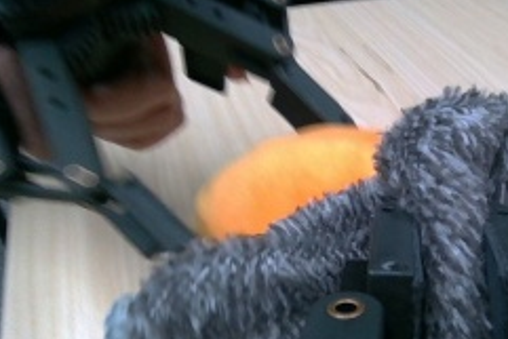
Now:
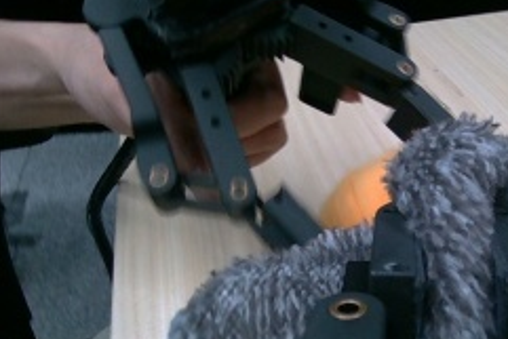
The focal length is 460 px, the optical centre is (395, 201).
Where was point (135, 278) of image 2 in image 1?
[34, 267]
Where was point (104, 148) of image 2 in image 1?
hidden
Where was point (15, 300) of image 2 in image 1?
out of view
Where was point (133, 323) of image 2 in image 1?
[30, 313]
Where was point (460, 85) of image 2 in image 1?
[391, 62]
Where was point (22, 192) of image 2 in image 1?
out of view
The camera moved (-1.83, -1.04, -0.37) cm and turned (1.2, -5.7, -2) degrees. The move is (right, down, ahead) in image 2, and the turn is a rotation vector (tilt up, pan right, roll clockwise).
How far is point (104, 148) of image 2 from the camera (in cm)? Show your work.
Same point in image 1: hidden, so can't triangulate
Depth by eye ≈ 149.0 cm
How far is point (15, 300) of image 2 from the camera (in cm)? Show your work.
Same point in image 1: out of view, so can't triangulate
Depth by eye ≈ 42.4 cm
